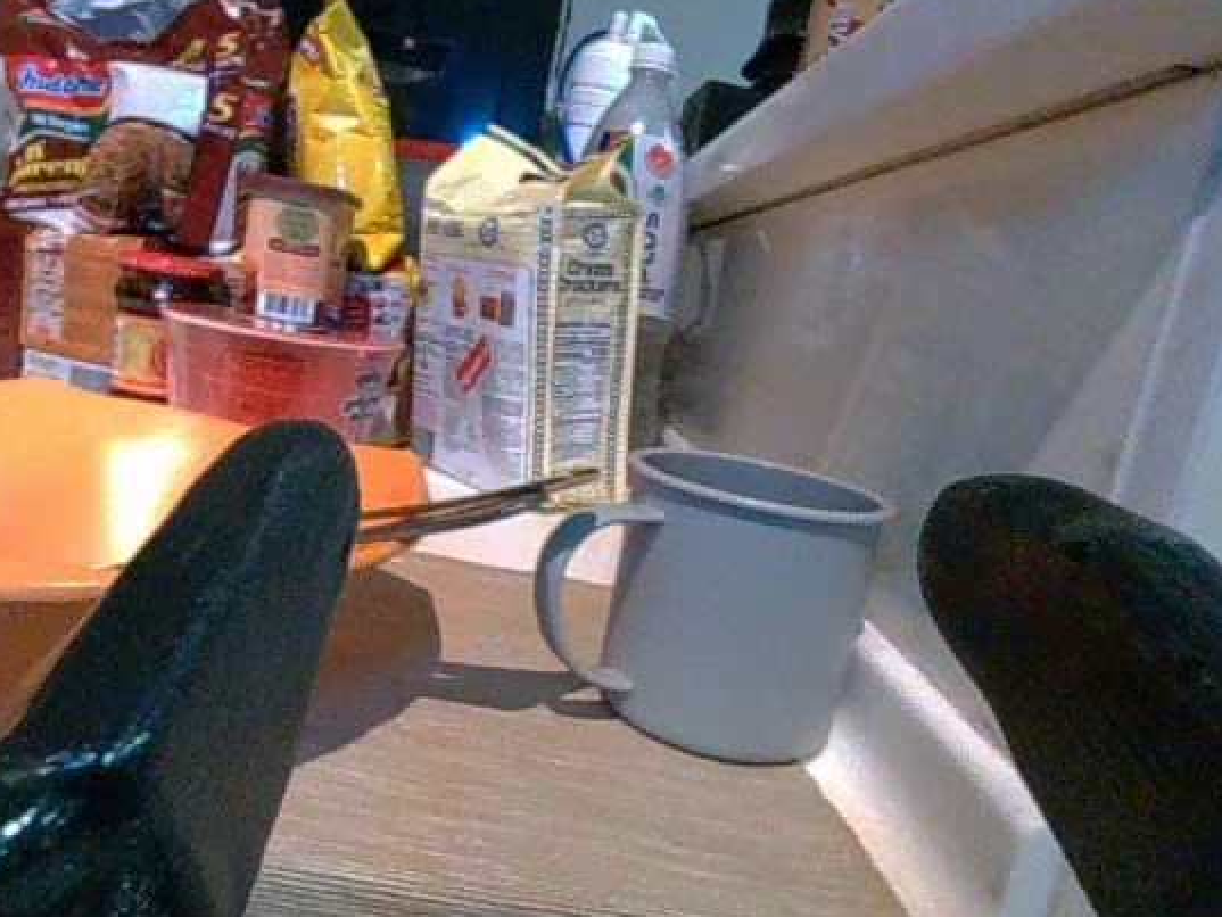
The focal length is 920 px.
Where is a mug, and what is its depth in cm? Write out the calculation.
Pixel: (733, 629)
Opposite edges: (542, 548), (851, 642)
Size in pixels = √((851 − 542)² + (642 − 548)²) = 323 px
True size ≈ 9.8 cm
Depth = focal length × true size / size in pixels = 920 × 9.8 / 323 = 27.9 cm
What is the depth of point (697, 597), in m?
0.266
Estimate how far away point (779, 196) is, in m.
0.512
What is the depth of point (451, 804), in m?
0.226
